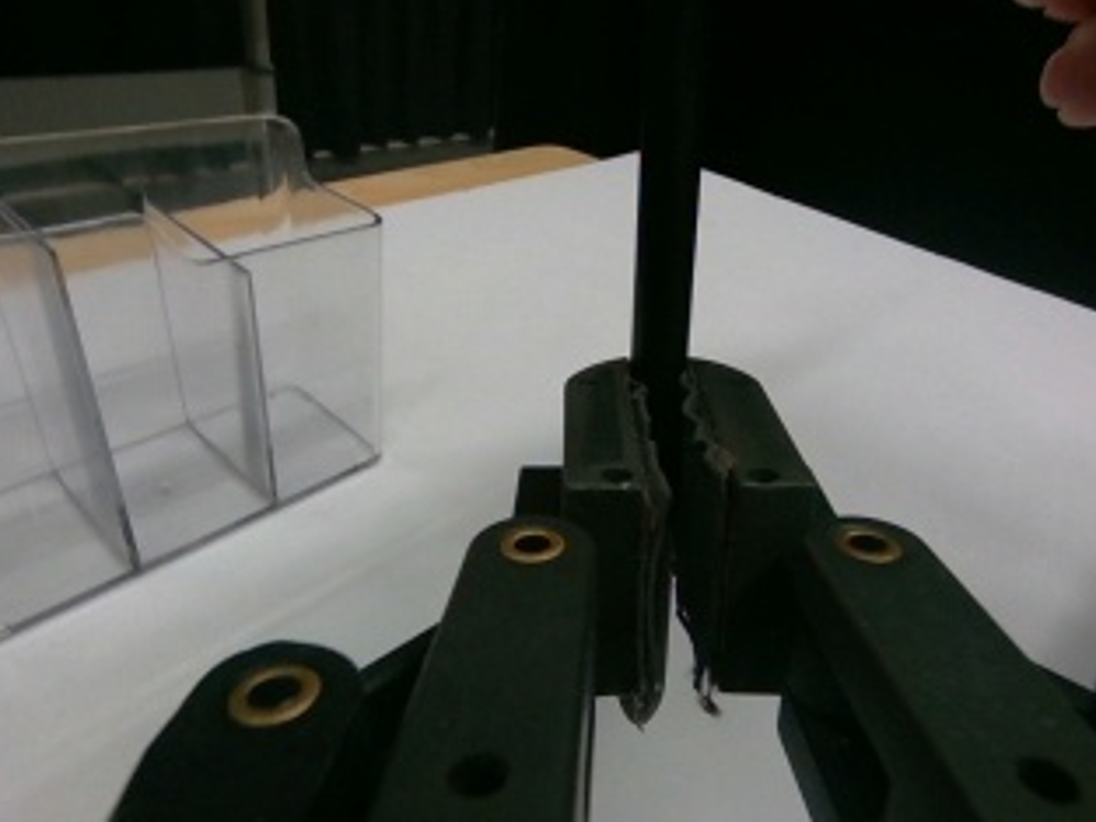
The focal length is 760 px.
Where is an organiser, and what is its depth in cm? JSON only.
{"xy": [113, 281], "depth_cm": 16.8}
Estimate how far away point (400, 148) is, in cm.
246.1
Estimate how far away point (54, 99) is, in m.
1.383
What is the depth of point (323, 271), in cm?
20.8
